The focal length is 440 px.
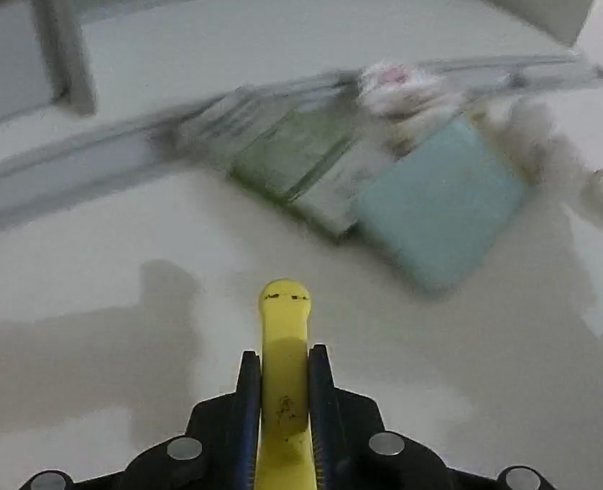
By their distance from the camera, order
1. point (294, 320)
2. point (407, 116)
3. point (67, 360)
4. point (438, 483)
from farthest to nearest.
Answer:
point (407, 116) > point (67, 360) > point (294, 320) > point (438, 483)

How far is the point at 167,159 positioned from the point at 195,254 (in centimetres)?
6.3

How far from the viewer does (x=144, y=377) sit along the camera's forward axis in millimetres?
154

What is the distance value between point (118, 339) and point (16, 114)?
175 mm

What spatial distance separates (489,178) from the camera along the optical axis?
217 millimetres

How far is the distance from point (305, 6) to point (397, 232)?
26.5 cm

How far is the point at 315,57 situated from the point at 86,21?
201 millimetres

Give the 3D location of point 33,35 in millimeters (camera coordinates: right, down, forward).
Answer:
(-148, -119, 194)

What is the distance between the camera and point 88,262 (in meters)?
0.179

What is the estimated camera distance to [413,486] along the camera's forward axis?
6.7 cm

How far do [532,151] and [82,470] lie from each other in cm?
26.6

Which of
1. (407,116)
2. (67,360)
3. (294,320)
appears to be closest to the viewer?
(294,320)

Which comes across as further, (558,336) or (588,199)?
(588,199)

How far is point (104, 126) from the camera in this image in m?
0.230

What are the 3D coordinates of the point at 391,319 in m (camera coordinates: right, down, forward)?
(0.038, 0.031, 0.182)

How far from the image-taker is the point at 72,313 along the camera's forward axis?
0.165m

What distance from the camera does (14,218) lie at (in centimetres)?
18.8

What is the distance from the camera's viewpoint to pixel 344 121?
0.248 m

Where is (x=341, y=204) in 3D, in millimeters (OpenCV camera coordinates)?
(18, -19, 200)

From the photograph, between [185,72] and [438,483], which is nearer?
[438,483]

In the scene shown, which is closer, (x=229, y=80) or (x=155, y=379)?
(x=155, y=379)

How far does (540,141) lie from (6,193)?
0.295 metres

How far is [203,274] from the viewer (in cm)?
18.4
